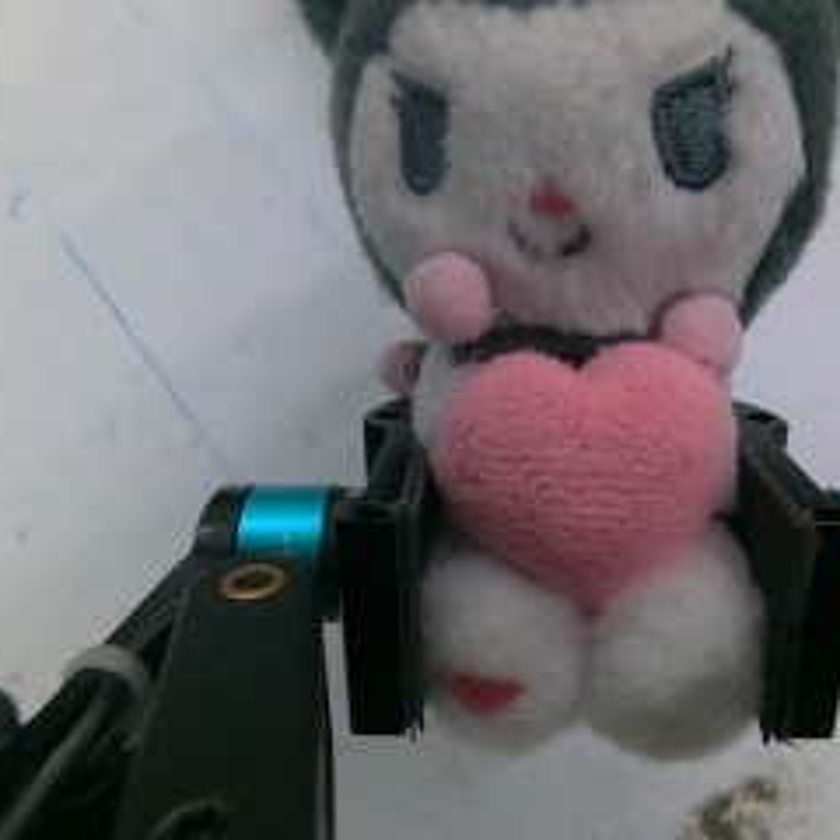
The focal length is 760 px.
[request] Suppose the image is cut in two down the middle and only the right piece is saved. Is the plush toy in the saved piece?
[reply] yes
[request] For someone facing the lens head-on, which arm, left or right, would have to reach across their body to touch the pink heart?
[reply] right
